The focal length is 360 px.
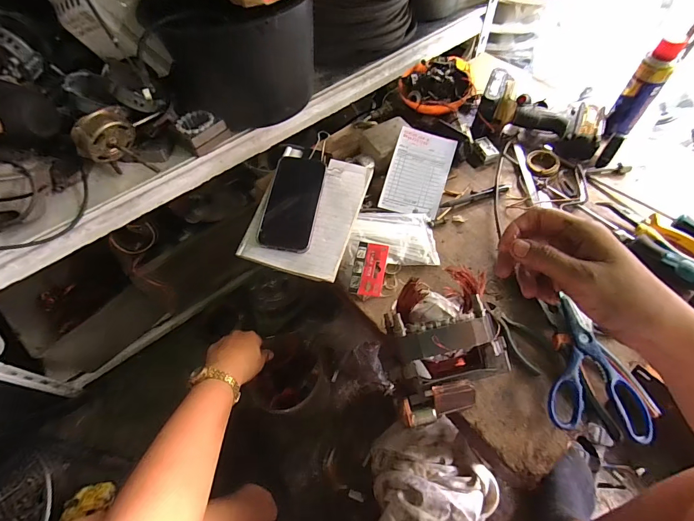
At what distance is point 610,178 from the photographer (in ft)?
2.05

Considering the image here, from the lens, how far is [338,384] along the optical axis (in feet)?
2.61

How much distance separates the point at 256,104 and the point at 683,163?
0.78 meters

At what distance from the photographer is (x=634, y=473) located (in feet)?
2.13

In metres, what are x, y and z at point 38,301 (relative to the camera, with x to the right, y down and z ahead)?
(-0.696, 0.092, 0.805)

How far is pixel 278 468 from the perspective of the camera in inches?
28.15

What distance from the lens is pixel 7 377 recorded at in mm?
641

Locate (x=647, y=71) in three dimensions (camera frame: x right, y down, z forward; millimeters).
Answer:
(482, -302, 572)

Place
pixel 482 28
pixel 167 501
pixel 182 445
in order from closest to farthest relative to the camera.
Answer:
pixel 167 501, pixel 182 445, pixel 482 28

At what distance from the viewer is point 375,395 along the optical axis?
779 mm

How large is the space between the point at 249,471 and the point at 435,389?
19.94 inches

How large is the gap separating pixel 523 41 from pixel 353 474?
3.477 ft

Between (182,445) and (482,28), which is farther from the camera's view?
(482,28)

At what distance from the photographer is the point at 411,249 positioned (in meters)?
0.56

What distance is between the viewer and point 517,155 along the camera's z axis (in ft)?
2.13

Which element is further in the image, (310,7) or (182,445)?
(310,7)

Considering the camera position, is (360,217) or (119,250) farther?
(119,250)

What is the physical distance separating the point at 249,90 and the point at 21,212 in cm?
35.1

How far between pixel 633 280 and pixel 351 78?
1.917 feet

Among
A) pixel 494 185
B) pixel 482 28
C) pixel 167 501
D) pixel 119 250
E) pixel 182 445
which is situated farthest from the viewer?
pixel 482 28

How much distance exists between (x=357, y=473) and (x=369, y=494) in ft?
0.14

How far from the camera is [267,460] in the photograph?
0.72 metres

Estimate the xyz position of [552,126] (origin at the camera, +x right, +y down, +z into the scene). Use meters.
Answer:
(0.367, -0.238, 0.636)
